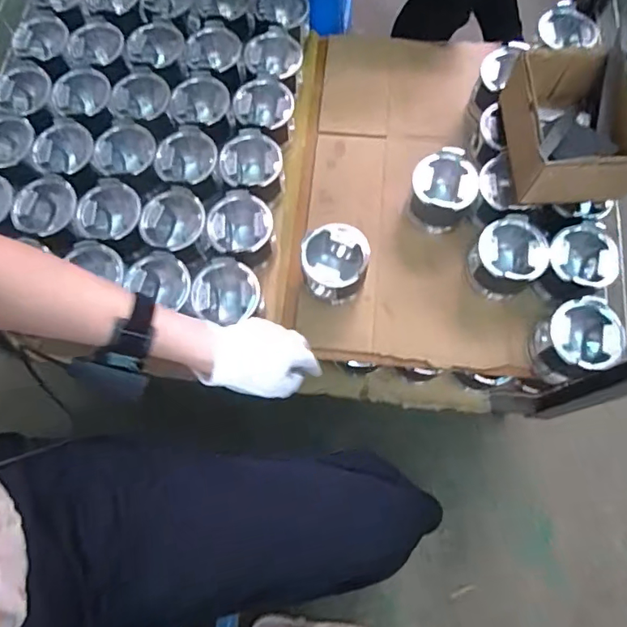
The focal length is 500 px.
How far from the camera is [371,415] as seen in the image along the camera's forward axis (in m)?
1.107

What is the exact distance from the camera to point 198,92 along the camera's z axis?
0.849 metres

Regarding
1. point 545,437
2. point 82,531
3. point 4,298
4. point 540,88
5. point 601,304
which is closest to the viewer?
point 4,298

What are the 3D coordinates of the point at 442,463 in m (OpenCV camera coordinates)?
(0.275, 0.320, 1.067)

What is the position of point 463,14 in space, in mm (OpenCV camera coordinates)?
(298, -593, 994)

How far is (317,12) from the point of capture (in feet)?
4.202

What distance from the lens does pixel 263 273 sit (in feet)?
2.632

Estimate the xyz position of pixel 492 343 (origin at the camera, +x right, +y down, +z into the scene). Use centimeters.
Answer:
(27.5, 4.7, 77.2)

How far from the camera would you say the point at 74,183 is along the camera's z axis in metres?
0.780

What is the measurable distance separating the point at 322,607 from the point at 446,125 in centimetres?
91.9

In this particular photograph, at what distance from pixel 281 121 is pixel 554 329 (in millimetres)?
527

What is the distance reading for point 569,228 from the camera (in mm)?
731

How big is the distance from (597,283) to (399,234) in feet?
0.996

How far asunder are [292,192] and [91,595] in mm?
651

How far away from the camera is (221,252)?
737 mm

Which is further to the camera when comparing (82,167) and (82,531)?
(82,167)

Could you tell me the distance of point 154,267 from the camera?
75.8 cm

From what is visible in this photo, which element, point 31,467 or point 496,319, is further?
point 496,319

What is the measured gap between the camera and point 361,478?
53.1 cm

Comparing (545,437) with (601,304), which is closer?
(601,304)

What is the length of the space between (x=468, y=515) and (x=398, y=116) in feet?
2.619

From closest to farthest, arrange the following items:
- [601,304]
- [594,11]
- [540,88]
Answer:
1. [601,304]
2. [540,88]
3. [594,11]

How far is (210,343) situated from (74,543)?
0.203m
